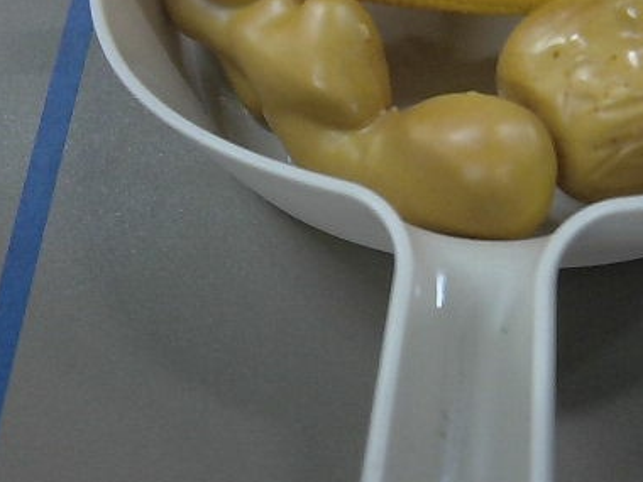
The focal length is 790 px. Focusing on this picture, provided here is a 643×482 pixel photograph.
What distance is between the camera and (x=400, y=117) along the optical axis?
0.625 ft

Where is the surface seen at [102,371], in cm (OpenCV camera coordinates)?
(-6.0, 3.6, 22.4)

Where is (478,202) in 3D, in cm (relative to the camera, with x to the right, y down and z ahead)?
(3.5, -0.9, 17.5)

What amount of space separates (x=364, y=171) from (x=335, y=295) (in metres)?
0.041

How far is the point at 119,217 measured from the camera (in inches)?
9.44

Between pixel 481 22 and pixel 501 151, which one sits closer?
pixel 501 151

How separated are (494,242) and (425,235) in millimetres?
16

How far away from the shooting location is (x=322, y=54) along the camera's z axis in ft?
0.641

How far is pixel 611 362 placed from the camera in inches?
7.75

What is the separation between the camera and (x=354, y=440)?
0.204m

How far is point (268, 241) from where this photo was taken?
0.228 metres

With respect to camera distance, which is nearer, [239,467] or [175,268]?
[239,467]

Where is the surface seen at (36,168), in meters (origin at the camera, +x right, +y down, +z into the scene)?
(-0.087, -0.022, 0.251)

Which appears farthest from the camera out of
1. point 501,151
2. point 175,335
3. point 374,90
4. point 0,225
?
point 0,225

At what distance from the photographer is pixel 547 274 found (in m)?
0.144

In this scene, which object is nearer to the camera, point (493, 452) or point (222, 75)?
point (493, 452)

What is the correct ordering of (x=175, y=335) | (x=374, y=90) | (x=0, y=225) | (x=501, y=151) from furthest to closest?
(x=0, y=225), (x=175, y=335), (x=374, y=90), (x=501, y=151)

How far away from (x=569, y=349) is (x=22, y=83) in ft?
0.621

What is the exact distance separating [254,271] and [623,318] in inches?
3.99

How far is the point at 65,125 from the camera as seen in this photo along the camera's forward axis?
0.255 meters

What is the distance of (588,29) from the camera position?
17.7 cm

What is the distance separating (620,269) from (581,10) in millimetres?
69

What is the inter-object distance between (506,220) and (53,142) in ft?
0.488
